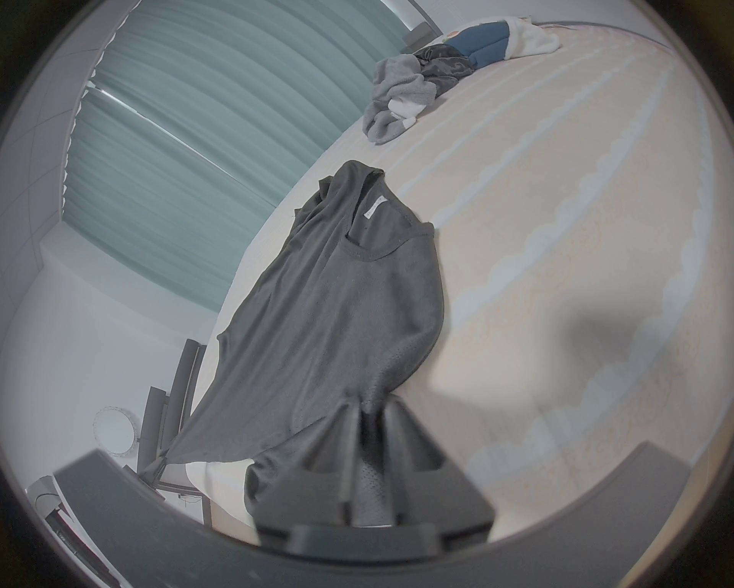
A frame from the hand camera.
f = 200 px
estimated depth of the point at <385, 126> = 330 millimetres
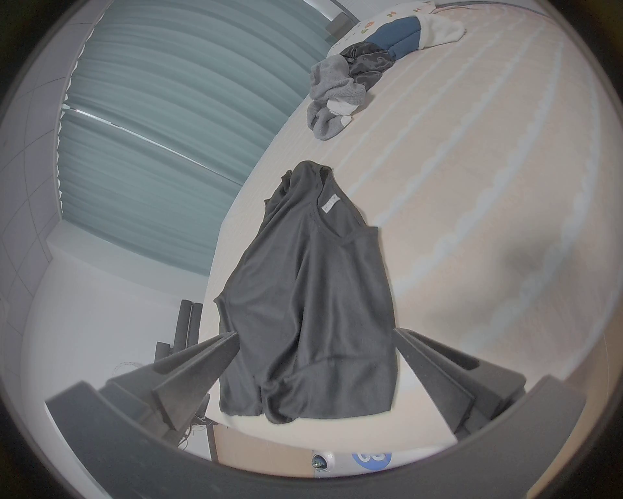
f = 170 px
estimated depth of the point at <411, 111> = 187 millimetres
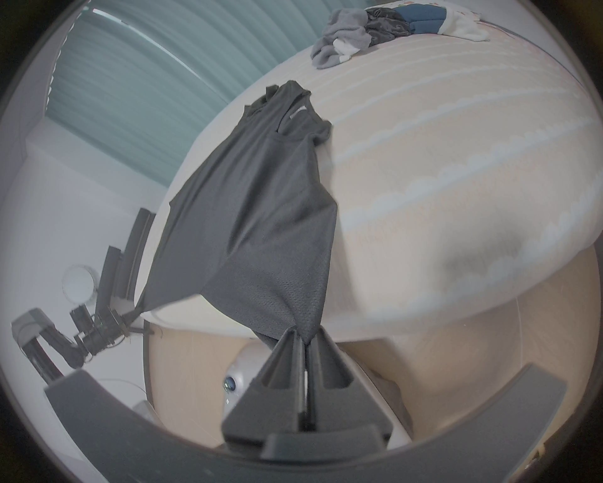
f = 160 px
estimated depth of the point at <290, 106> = 248 millimetres
